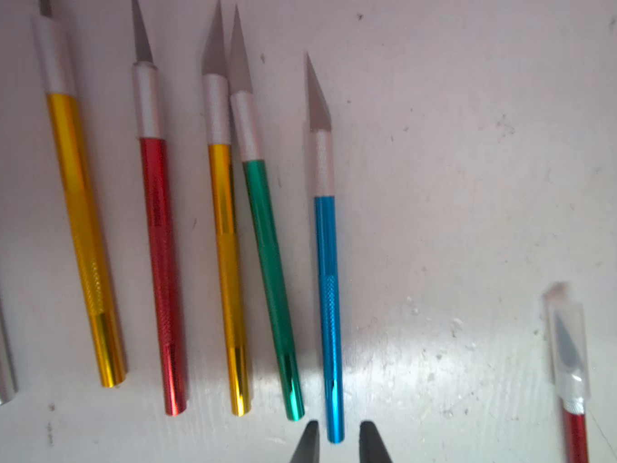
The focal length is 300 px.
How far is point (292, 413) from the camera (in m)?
0.120
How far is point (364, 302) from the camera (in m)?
0.121
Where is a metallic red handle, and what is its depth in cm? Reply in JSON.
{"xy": [157, 194], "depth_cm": 10.2}
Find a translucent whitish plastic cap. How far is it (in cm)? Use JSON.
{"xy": [565, 311], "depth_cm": 13.0}
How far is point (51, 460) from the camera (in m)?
0.119
